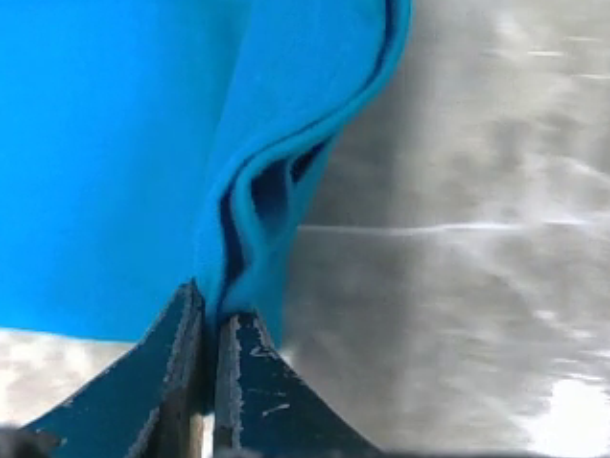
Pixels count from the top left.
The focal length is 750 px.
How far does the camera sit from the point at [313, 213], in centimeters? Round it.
19 centimeters.
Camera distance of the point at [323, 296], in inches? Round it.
8 inches.
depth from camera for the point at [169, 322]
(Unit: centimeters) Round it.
12 centimeters.
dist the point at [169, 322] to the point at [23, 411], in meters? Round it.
0.11 meters.
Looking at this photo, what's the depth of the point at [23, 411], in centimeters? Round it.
20 centimeters.
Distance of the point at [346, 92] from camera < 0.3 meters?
Yes.
